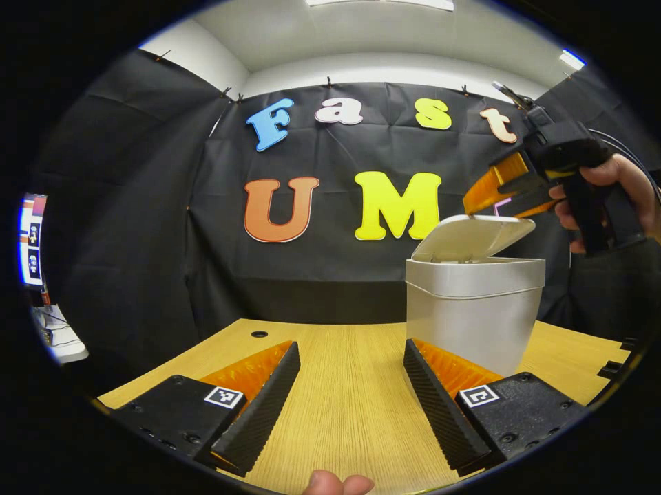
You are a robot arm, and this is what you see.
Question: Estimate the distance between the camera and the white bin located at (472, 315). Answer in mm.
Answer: 210 mm.

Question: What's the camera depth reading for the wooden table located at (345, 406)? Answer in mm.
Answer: 282 mm.

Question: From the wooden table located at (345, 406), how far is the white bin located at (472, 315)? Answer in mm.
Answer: 273 mm.

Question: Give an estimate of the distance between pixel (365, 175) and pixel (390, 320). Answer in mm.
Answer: 625 mm.

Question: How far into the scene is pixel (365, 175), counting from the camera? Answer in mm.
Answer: 786 mm.

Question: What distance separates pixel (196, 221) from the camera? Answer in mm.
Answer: 788 mm.

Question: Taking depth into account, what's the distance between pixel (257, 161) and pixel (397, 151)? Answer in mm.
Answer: 584 mm.

